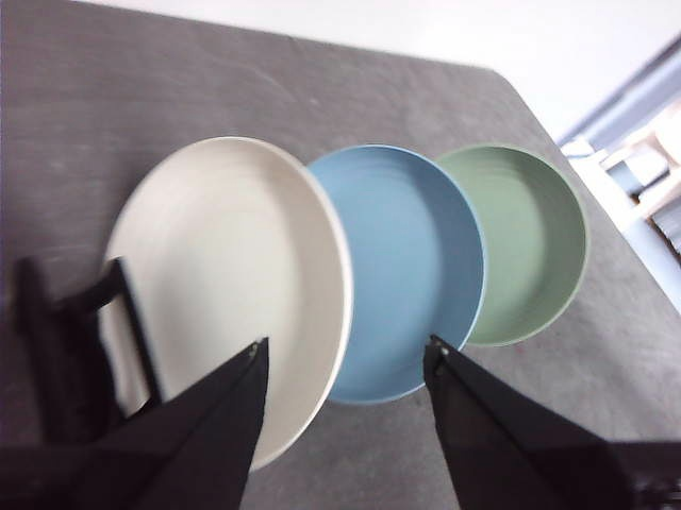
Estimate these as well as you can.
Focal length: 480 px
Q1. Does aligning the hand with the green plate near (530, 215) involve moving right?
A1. yes

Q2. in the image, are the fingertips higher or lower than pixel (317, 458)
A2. higher

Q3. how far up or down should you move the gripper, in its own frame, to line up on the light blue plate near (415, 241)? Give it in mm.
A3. 52 mm down

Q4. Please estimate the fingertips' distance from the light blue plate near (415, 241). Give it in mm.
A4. approx 259 mm

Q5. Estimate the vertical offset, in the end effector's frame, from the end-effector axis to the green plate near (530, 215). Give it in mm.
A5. 56 mm down

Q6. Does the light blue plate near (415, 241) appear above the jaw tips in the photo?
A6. yes

